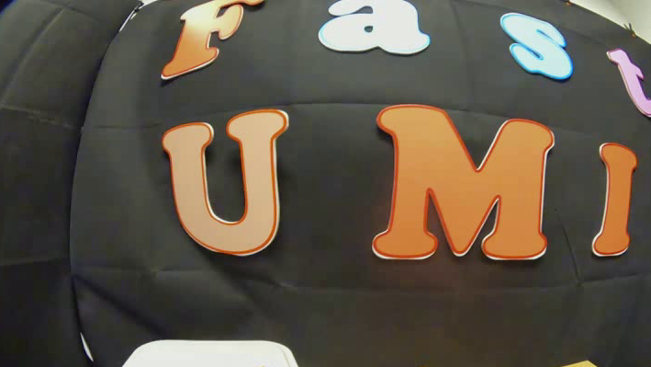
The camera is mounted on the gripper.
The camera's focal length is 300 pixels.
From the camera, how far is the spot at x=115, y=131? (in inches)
That's 23.9in.

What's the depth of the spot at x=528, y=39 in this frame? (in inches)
The camera is 18.5in from the spot at x=528, y=39.

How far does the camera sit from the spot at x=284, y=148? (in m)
Its depth is about 0.542m.

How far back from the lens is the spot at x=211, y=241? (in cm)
Roughly 55.3cm from the viewpoint.

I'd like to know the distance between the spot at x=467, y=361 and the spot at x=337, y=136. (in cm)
I'd say 60.9cm.

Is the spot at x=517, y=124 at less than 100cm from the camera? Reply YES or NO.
YES.

